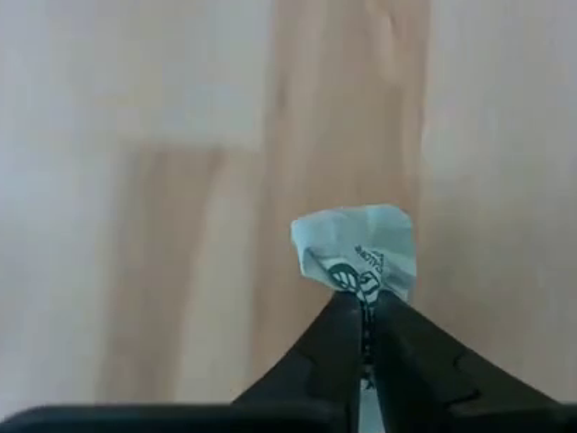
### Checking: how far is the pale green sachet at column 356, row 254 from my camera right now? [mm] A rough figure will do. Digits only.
113

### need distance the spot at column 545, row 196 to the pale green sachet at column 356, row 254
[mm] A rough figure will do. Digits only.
50

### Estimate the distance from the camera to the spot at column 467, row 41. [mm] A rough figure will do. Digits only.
116

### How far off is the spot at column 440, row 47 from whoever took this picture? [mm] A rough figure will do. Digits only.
117

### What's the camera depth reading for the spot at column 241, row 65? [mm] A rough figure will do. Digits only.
128

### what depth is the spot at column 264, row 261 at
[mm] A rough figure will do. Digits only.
125

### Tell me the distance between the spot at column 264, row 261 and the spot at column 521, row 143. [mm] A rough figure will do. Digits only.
74

